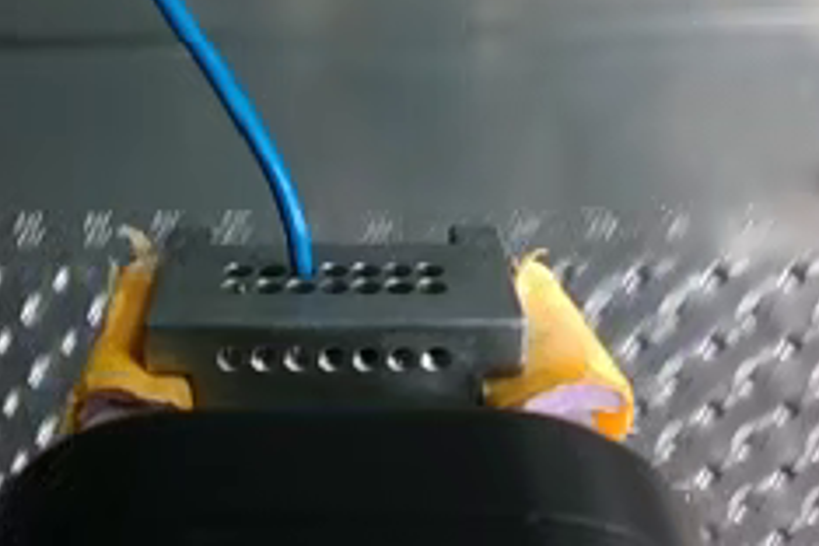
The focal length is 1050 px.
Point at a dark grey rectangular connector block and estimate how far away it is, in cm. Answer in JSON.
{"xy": [379, 334], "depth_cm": 11.9}
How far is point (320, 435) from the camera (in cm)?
8.8
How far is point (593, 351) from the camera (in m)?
0.125
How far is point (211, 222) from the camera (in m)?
0.294
